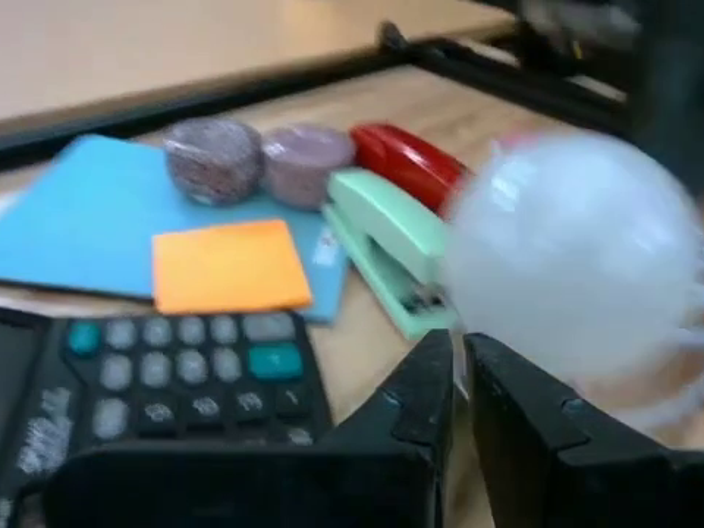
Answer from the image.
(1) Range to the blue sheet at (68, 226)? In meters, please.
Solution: 0.299
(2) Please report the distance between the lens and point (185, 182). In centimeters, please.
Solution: 31.1
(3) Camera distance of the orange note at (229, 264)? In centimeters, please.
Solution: 26.9
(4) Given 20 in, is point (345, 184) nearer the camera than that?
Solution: yes
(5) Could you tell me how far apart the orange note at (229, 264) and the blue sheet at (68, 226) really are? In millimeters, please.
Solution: 107
